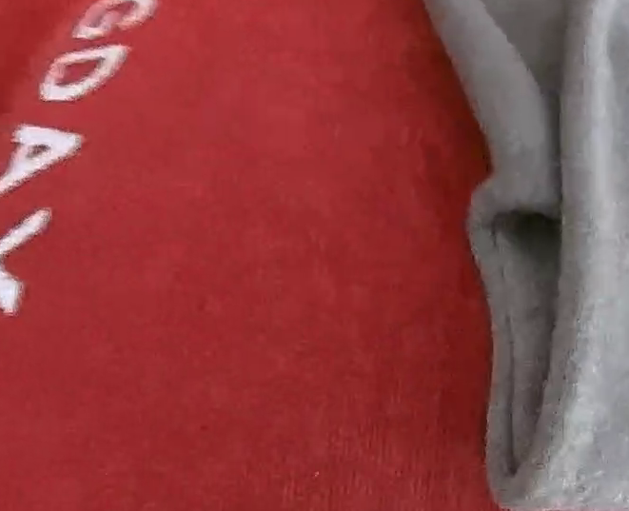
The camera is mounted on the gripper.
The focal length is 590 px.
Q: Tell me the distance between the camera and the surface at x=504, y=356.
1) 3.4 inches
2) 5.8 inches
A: 2
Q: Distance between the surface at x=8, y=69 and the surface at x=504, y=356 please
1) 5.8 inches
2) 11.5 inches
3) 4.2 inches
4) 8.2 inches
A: 4
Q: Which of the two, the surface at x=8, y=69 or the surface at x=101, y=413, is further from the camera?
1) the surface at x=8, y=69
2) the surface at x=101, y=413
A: 1
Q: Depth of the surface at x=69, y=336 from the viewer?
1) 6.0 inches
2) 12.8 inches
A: 1
